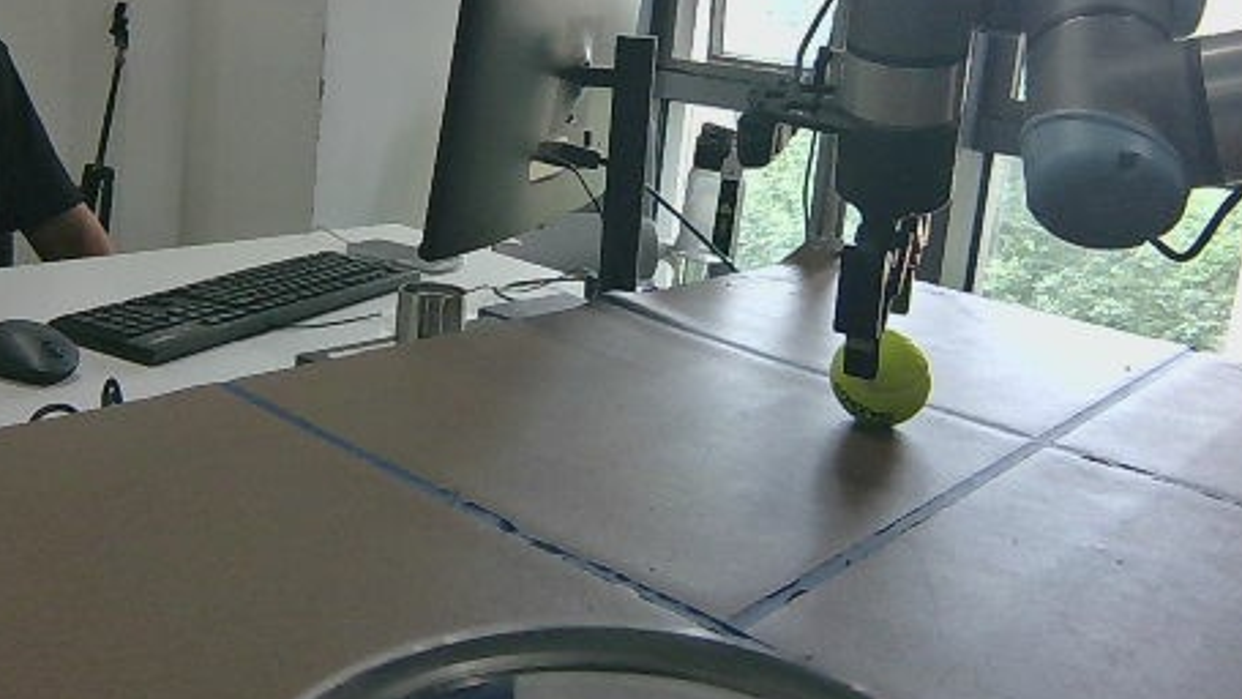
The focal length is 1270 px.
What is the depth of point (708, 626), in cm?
58.1
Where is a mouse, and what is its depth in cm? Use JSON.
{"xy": [28, 350], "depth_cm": 110.5}
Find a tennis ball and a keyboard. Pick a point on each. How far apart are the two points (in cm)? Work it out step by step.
Tennis ball: pixel (883, 402), depth ≈ 85.7 cm
Keyboard: pixel (186, 320), depth ≈ 125.6 cm
Difference in the image plane ≈ 58.1 cm
Depth difference = 125.6 - 85.7 = 39.9 cm
Straight-line distance = sqrt(difference in the image plane^2 + depth difference^2) = sqrt(58.1^2 + 39.9^2) = 70.5 cm
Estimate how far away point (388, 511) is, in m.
0.67
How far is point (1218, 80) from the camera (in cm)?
62.6
